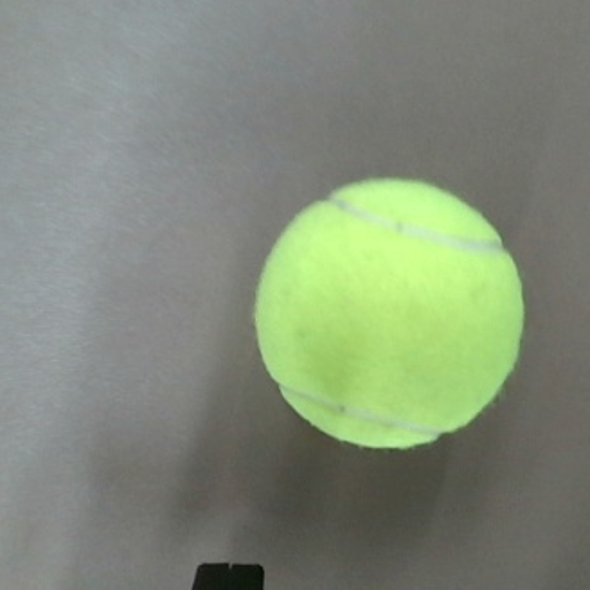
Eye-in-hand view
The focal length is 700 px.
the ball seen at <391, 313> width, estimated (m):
0.06
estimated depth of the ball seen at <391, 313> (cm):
16
